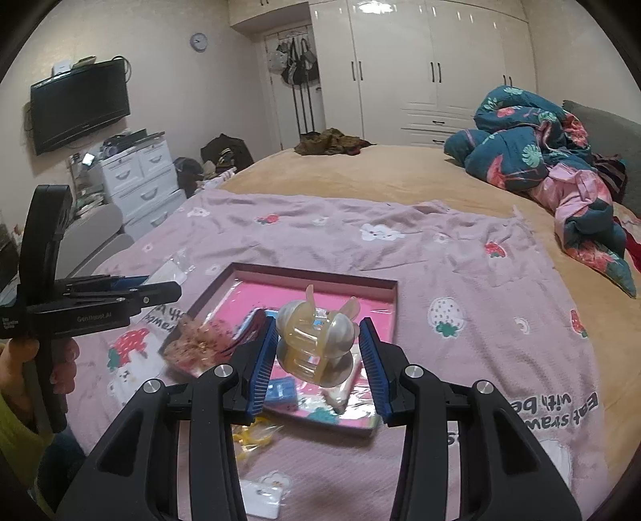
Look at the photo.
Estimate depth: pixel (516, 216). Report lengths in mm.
485
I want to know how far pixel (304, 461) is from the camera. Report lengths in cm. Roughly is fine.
20
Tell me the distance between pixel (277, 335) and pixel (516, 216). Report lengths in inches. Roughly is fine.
27
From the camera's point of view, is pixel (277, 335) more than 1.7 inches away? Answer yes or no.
Yes
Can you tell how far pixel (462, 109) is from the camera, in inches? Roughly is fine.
70
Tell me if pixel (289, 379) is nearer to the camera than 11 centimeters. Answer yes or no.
No
